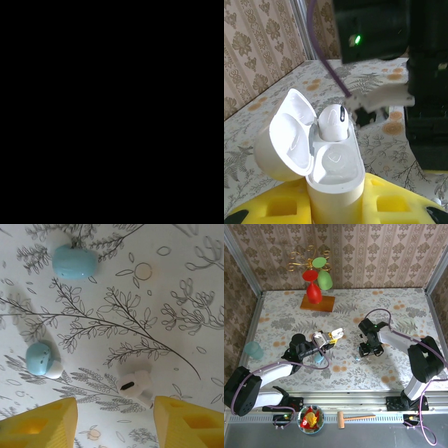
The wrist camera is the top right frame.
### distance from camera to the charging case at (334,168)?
The camera is separated from the charging case at (334,168) by 72 millimeters.

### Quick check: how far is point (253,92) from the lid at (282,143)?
Measured point to point, point (253,92) and the lid at (282,143) are 640 millimeters apart.

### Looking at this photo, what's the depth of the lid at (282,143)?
The depth of the lid at (282,143) is 66 millimeters.

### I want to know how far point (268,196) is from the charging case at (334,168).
A straight line from point (268,196) to the charging case at (334,168) would be 25 millimeters long.

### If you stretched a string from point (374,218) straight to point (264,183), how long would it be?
Point (374,218) and point (264,183) are 325 millimeters apart.

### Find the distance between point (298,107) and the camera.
Measured from the camera, point (298,107) is 91 millimeters away.

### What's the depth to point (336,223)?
The image puts point (336,223) at a depth of 70 millimeters.

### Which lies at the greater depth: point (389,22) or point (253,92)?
Out of point (389,22) and point (253,92), the one further from the camera is point (253,92).

